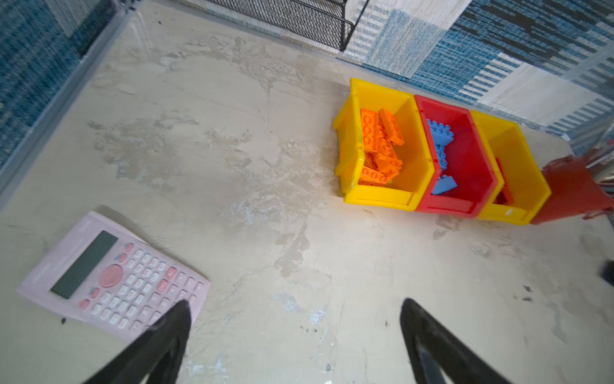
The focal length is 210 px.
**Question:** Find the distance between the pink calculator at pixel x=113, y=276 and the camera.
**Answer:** Approximately 21.9 cm.

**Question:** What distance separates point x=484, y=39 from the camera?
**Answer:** Approximately 45.6 cm.

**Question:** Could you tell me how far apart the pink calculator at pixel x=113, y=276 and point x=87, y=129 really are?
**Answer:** Approximately 19.0 cm.

